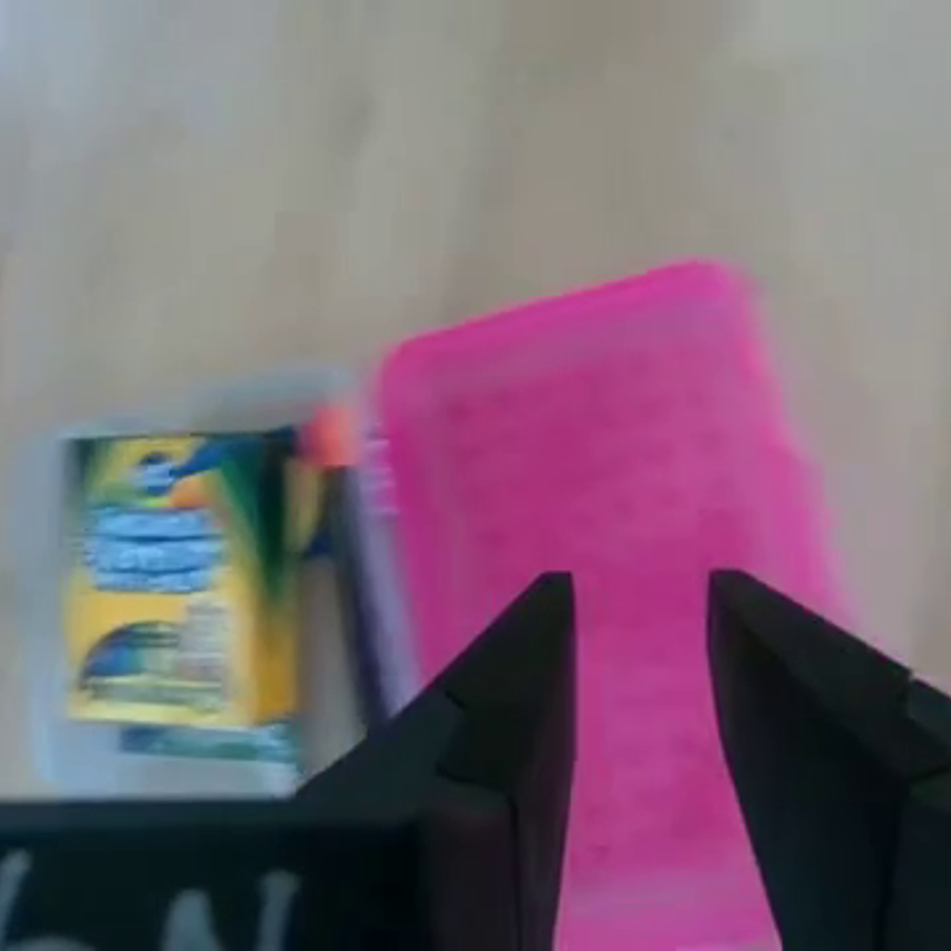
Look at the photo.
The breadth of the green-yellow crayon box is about 2.9 inches.
